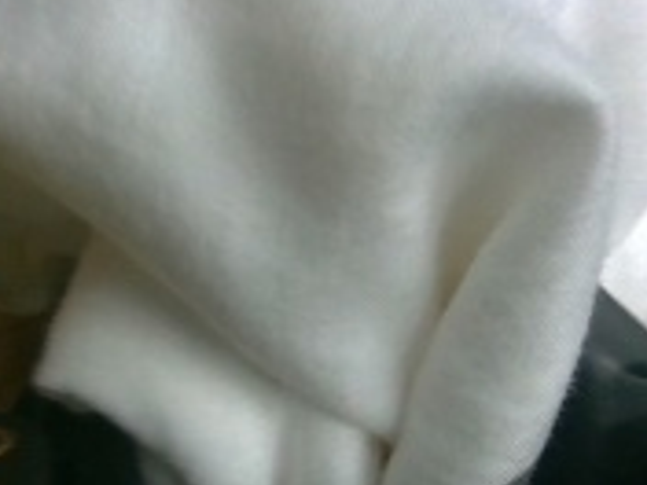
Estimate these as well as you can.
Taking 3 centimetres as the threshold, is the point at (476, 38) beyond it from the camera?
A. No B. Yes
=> B
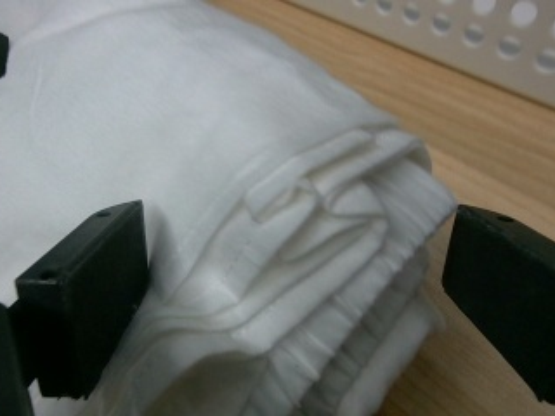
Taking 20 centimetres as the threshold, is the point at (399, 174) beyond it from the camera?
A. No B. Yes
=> A
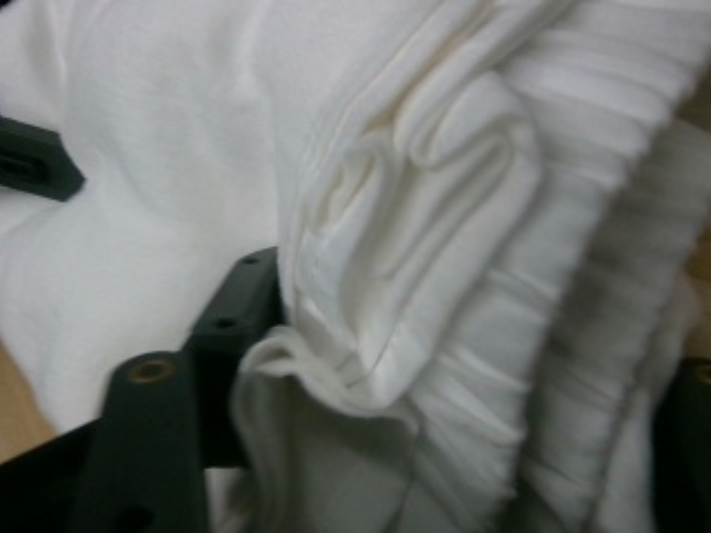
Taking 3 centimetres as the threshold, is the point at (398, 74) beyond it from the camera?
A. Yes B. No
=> A
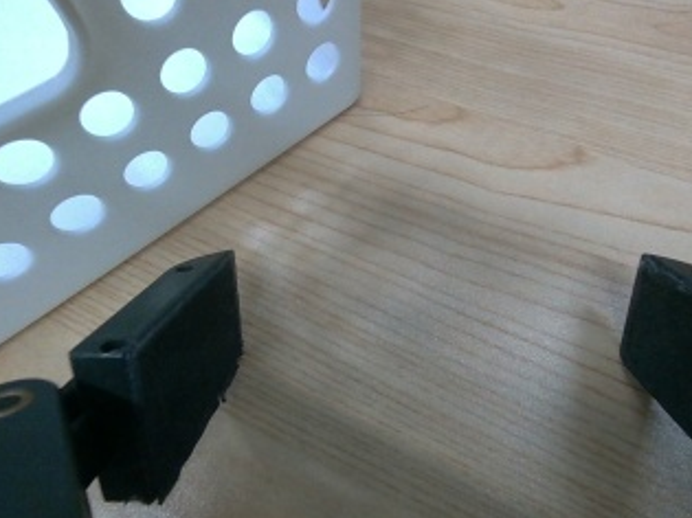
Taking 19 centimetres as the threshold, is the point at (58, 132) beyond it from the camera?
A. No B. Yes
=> A
